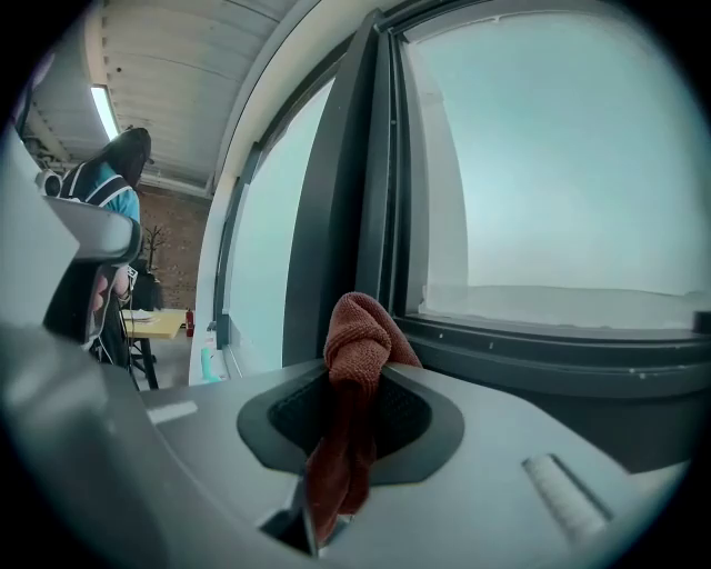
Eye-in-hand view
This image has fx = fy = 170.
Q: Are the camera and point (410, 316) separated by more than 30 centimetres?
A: No
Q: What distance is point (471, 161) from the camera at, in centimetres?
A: About 16.2 centimetres
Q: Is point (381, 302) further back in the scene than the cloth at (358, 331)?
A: Yes
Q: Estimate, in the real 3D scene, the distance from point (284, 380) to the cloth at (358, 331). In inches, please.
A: About 1.7 inches
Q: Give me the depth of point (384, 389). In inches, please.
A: About 3.0 inches
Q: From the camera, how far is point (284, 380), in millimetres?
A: About 69 millimetres
